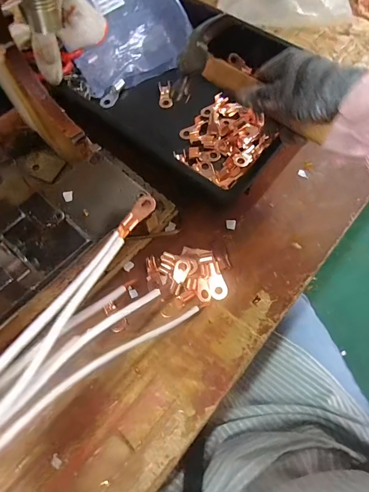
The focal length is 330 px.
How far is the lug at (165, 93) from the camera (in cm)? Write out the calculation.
Edges: (160, 82), (163, 108)
True size ≈ 3.9 cm
Apparent size = √((163 − 160)² + (108 − 82)²) = 26 px
Depth = focal length × true size ÷ apparent size = 330 × 3.9 ÷ 26 = 49.5 cm
